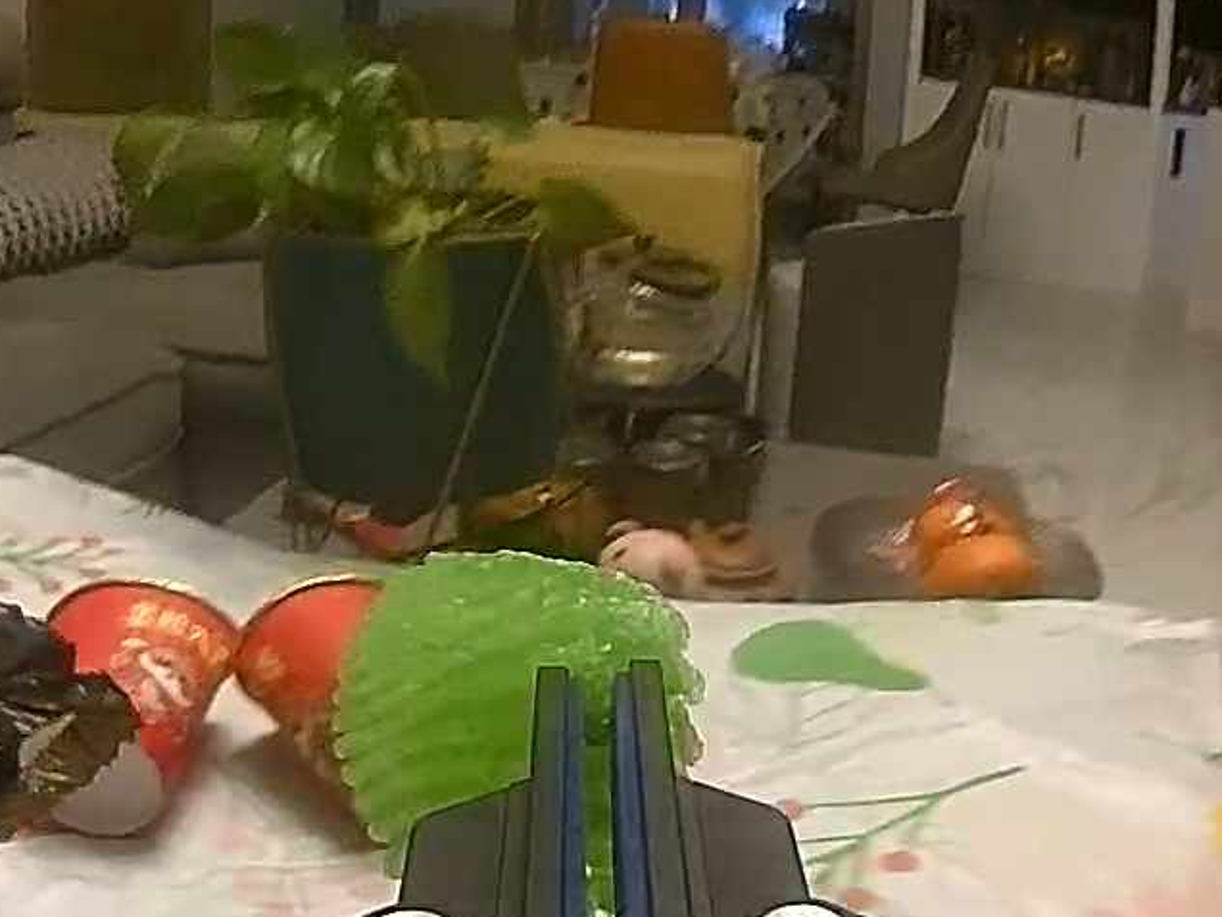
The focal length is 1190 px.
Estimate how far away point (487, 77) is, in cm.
287.9
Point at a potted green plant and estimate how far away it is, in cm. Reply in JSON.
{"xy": [414, 285], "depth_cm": 51.3}
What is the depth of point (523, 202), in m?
0.59
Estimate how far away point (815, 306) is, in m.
1.98
